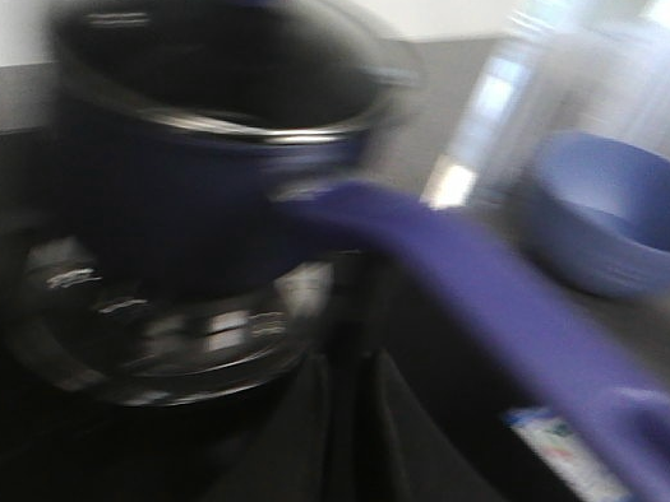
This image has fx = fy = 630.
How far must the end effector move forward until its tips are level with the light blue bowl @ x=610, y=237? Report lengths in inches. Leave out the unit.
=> 10.0
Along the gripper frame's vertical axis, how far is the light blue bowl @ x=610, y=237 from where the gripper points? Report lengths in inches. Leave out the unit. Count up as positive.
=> -2.8
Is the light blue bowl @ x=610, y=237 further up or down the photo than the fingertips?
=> up
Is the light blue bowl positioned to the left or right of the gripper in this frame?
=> right
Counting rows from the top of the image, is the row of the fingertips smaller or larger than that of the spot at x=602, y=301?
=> larger
